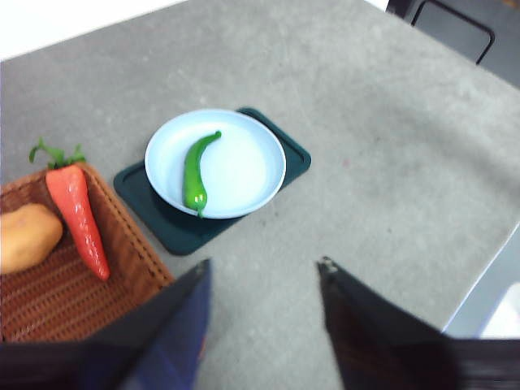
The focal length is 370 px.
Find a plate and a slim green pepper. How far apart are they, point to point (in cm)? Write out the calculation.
Plate: pixel (242, 166), depth ≈ 56.3 cm
Slim green pepper: pixel (196, 195), depth ≈ 48.9 cm
Offset in the image plane ≈ 7.2 cm
Depth offset = 56.3 - 48.9 = 7.4 cm
Distance = √(offset in the image plane² + depth offset²) = √(7.2² + 7.4²) = 10.3 cm
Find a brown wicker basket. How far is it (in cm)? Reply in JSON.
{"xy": [54, 301], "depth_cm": 40.9}
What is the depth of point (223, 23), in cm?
78.8
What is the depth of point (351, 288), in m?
0.104
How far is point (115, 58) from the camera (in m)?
0.676
